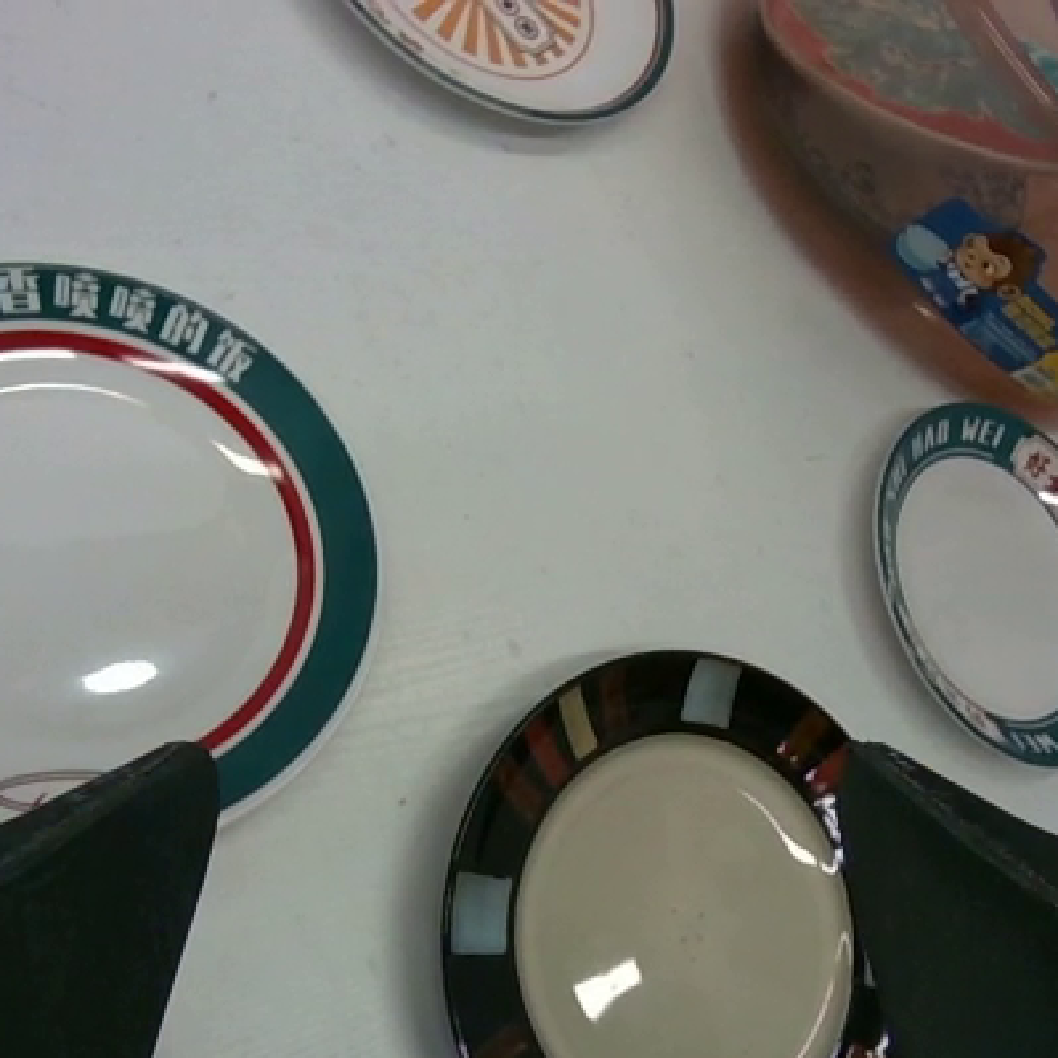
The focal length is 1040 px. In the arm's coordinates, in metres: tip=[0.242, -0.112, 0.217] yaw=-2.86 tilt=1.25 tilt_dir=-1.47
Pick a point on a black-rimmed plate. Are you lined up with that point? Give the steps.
Black-rimmed plate: pixel (658, 995)
Going straight down, the gripper lands at: (228, 893)
Error right in the image ≈ 0.161 m
Error up in the image ≈ -0.032 m
Image right, in the arm's axes = (cos(yaw), sin(yaw)) = (cos(-2.86), sin(-2.86)) = (-0.961, -0.278)
Image up, in the arm's axes = (-sin(yaw), cos(yaw)) = (0.278, -0.961)
Move = error right × image right + error up × image up = 0.161 × (-0.961, -0.278) + (-0.032) × (0.278, -0.961) = (-0.164, -0.014) m
Target = tip + move = (0.242, -0.112) + (-0.164, -0.014) = (0.078, -0.126) m
Distance to move = √((-0.164)² + (-0.014)²) = 0.165 m
Lined up (within 0.02 m)? 0.165 ≥ 0.02, so no
